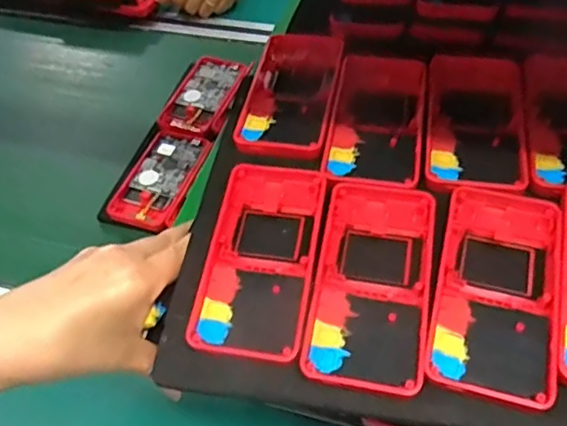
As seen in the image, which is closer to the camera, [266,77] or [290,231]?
[290,231]

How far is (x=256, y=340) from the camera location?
32.9cm

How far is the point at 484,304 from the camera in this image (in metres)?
0.33

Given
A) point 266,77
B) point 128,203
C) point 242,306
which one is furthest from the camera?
point 128,203

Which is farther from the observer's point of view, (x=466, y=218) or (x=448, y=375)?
(x=466, y=218)

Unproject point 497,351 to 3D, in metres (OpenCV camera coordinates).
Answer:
(0.110, 0.071, 0.314)

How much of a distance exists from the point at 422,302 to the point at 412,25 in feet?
0.84

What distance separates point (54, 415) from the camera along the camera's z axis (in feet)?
1.70

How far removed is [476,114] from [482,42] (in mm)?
85

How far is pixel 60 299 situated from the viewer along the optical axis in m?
0.33

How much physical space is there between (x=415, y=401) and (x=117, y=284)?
172 millimetres

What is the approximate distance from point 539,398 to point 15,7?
0.92 meters

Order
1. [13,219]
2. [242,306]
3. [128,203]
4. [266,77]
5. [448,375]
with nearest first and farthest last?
[448,375] < [242,306] < [266,77] < [128,203] < [13,219]

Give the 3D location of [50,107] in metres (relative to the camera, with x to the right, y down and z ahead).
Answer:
(-0.446, -0.201, 1.114)

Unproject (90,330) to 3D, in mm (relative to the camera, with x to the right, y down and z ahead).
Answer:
(-107, 64, 329)

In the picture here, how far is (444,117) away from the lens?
419mm

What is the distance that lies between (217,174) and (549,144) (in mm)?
220

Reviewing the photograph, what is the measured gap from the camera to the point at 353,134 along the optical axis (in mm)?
410

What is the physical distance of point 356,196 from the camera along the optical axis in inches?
14.59

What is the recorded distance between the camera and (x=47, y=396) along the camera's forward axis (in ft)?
1.68

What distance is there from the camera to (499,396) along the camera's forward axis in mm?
299

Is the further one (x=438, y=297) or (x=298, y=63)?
(x=298, y=63)

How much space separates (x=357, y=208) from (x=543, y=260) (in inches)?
4.34
